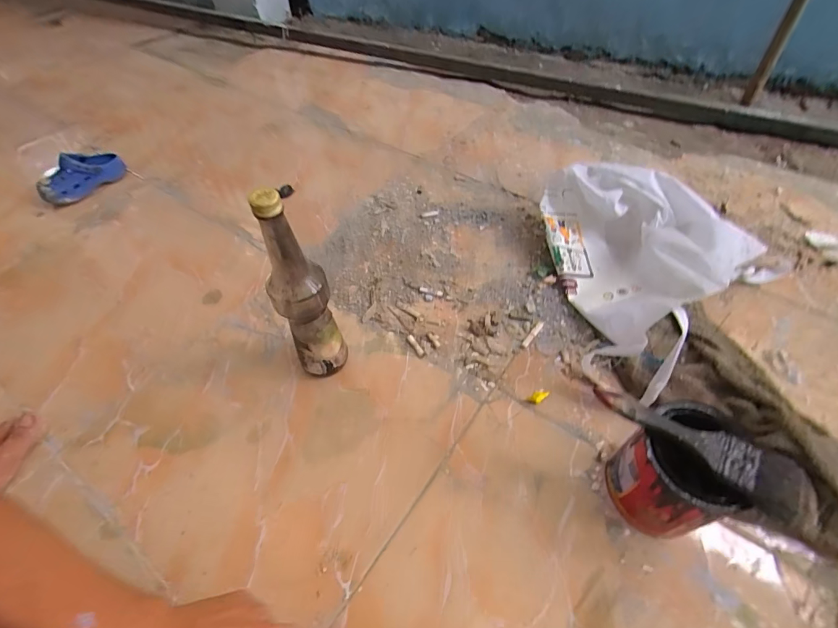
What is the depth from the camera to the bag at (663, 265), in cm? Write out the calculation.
Opposite edges: (555, 174), (716, 294)
True span parallel to the image plane: about 31.1 cm
Span in pixels = sqrt((716 - 555)^2 + (294 - 174)^2) = 201 px
Focal length: about 410 px
Depth = focal length * true span / span in pixels = 410 * 31.1 / 201 = 63.4 cm
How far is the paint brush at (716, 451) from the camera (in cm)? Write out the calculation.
Opposite edges: (596, 385), (809, 520)
True span parallel to the image plane: about 23.2 cm
Span in pixels = sqrt((809 - 596)^2 + (520 - 385)^2) = 252 px
Depth = focal length * true span / span in pixels = 410 * 23.2 / 252 = 37.7 cm
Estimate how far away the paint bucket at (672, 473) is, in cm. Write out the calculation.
Opposite edges: (605, 462), (726, 430)
True span parallel to the image plane: about 13.0 cm
Span in pixels = sqrt((726 - 605)^2 + (462 - 430)^2) = 125 px
Depth = focal length * true span / span in pixels = 410 * 13.0 / 125 = 42.6 cm
